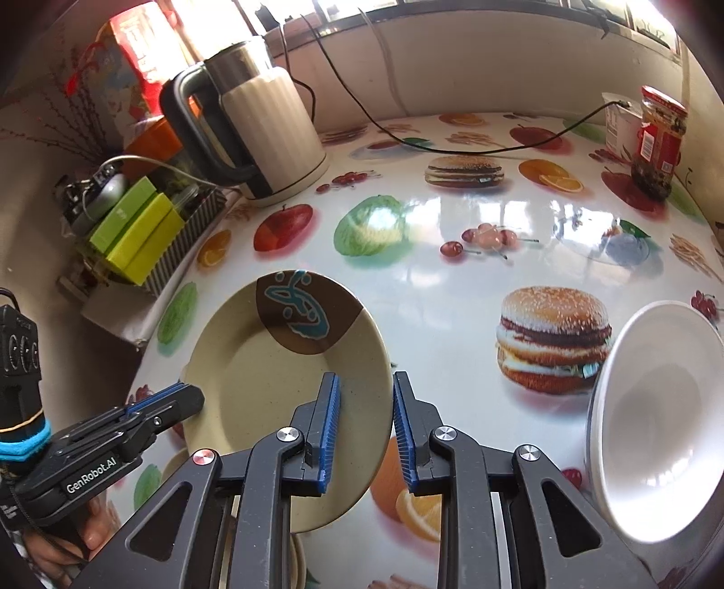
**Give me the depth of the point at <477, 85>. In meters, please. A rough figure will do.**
~0.33 meters

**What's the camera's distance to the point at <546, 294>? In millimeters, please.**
~172 millimeters

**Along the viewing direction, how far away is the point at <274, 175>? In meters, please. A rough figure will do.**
~0.33 meters

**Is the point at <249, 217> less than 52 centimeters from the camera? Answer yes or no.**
yes

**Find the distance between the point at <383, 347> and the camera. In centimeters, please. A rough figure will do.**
~12 centimeters

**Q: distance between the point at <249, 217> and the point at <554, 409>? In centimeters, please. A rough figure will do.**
~41 centimeters

